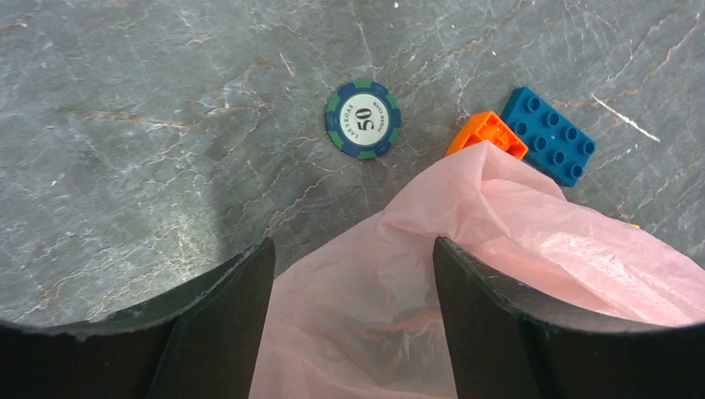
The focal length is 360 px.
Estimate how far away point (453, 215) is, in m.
0.147
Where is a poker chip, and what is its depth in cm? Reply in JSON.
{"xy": [363, 114], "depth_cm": 18.4}
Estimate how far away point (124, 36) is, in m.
0.154
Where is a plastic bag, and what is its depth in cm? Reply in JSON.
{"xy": [353, 345], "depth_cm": 15.6}
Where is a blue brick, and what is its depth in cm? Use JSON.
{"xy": [561, 147], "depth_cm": 21.2}
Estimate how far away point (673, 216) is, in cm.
26.0
